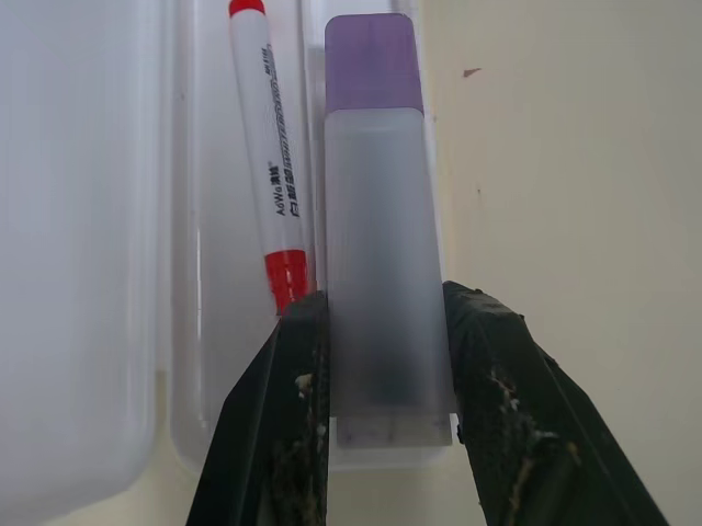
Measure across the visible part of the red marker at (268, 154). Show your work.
Real size ≈ 1.4 cm
Edge pixels: (249, 157), (289, 151)
Size in the image = √((289 − 249)² + (157 − 151)²) = 40 px
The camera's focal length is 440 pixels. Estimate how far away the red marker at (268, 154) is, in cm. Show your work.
Distance from the camera = focal length × real size ÷ size in the image = 440 × 1.4 ÷ 40 = 15.4 cm
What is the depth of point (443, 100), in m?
0.165
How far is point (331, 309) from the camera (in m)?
0.089
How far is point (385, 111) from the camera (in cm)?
10.4
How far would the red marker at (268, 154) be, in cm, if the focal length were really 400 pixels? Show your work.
Distance from the camera = focal length × real size ÷ size in the image = 400 × 1.4 ÷ 40 = 14.0 cm
